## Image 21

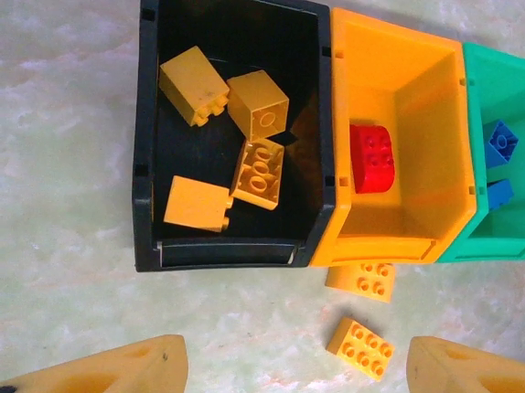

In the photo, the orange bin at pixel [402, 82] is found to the right of the gripper.
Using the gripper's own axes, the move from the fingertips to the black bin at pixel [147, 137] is 82 millimeters left, 17 millimeters up and 120 millimeters forward.
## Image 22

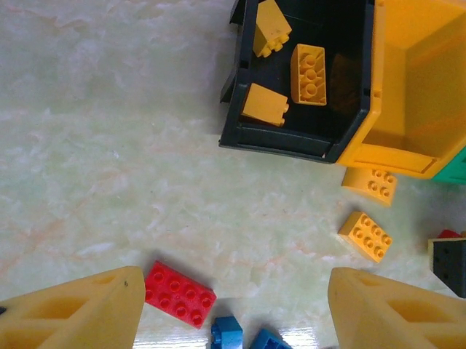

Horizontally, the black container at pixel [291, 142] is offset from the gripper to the right.
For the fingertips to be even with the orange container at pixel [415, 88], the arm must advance 284 millimeters.
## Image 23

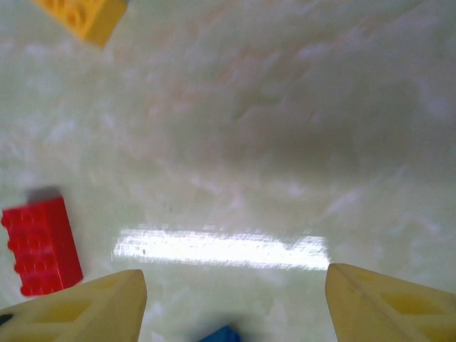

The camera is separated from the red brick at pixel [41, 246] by 183 millimeters.
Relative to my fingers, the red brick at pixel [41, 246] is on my left.
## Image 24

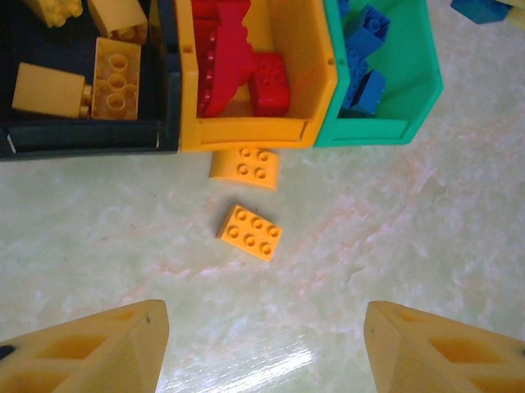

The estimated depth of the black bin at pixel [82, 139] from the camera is 219 millimeters.
